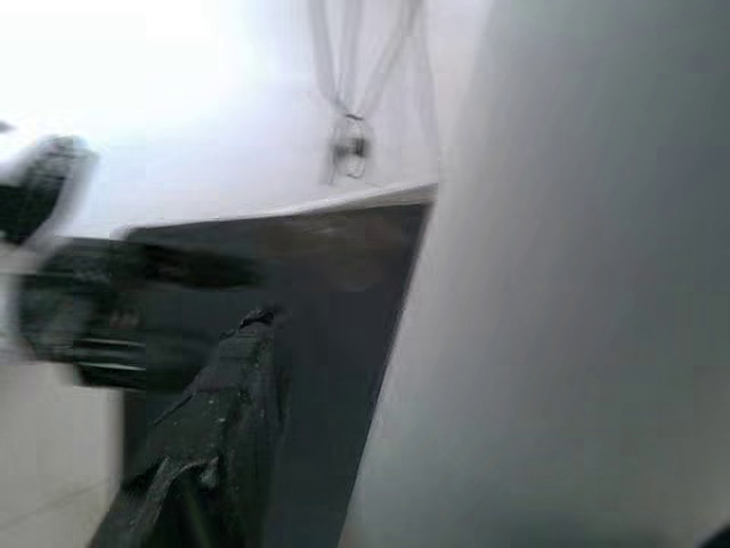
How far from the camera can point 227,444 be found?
0.07m

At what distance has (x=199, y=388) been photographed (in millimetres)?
74

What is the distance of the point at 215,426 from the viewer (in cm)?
6.7

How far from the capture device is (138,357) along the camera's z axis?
0.651 ft

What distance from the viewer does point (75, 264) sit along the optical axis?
0.19 meters

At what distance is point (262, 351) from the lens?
8.3cm
